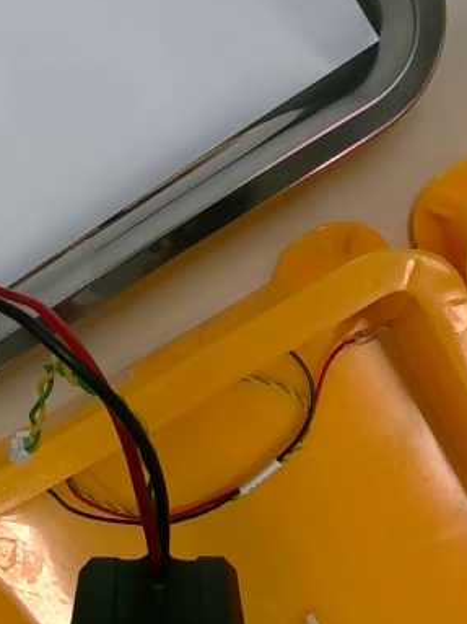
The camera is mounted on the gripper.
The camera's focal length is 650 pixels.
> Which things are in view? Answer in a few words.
Metal tray, white sheet, yellow plastic containers, coloured wires, black gripper part
> How far is the yellow bin at (x=270, y=315) from where the picture was taken?
Its depth is about 21.0cm.
> Range to the spot at (x=270, y=158)?
Roughly 23.2cm from the viewpoint.
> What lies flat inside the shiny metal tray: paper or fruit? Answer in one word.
Paper
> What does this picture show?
It is a close view of parts of a metal tray and yellow plastic containers on a pale surface, with thin coloured wires and a black gripper part at the bottom.
> Depth estimate for the spot at (x=441, y=302), please.
It's roughly 21.4cm from the lens.
> does the camera sit more than 10cm from the spot at (x=453, y=457)
(Y/N)
Y.
